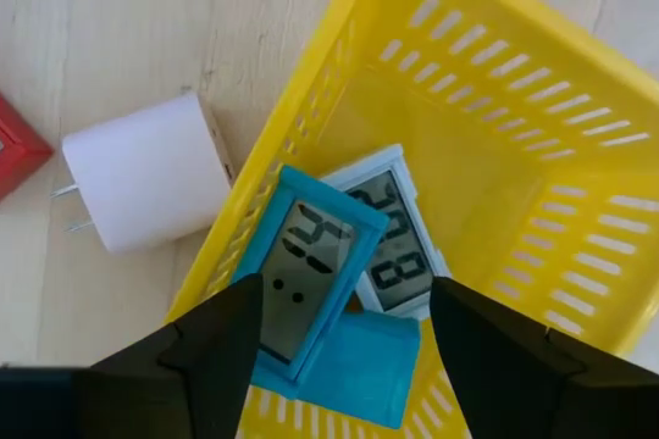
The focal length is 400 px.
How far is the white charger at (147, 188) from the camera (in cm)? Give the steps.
Physical size ≈ 4.0 cm
Edge pixels: (119, 117), (168, 241)
Size in the image = √((168 - 119)² + (241 - 117)²) = 133 px
Depth = focal length × physical size / size in the image = 400 × 4.0 / 133 = 12.0 cm
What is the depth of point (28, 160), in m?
0.130
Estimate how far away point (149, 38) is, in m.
0.137
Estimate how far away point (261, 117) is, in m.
0.144
